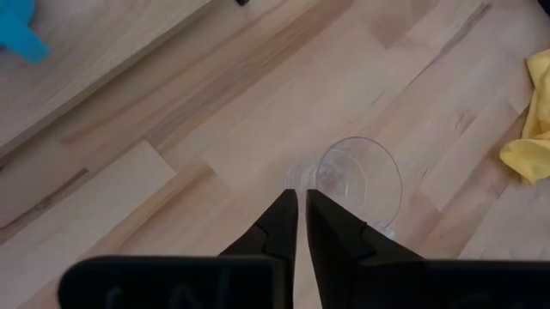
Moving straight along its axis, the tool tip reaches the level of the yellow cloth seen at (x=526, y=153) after 22.3 centimeters.
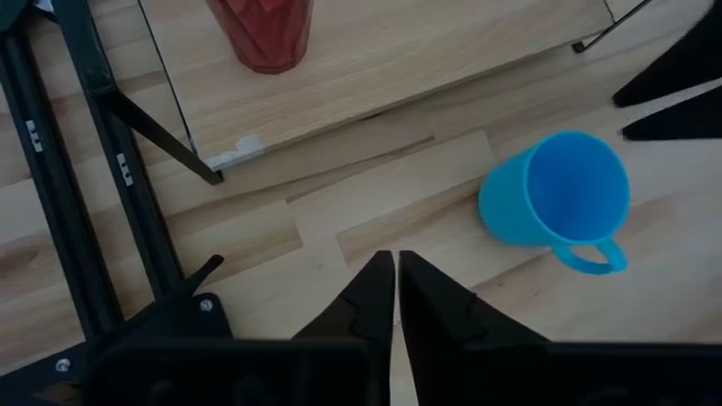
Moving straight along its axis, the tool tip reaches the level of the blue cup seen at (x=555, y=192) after 22.3 centimeters.
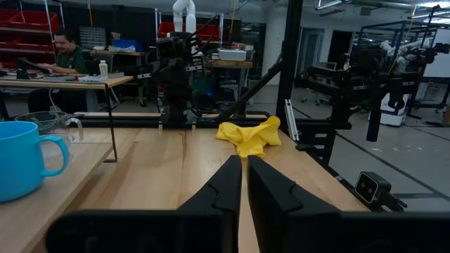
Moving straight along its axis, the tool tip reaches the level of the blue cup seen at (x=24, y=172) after 17.4 centimeters.
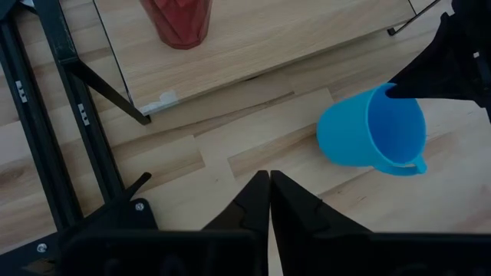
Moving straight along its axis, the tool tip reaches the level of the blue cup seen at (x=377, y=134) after 21.6 centimeters.
